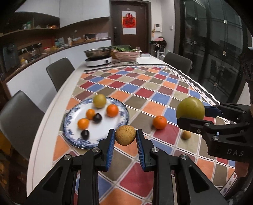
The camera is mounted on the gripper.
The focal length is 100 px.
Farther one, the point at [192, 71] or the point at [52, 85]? The point at [192, 71]
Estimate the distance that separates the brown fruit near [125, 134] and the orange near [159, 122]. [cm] 16.8 cm
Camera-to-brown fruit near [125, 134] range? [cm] 10.9 cm
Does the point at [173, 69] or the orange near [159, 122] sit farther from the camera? The point at [173, 69]
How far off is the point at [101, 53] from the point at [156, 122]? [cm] 70.2 cm
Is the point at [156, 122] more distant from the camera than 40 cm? No
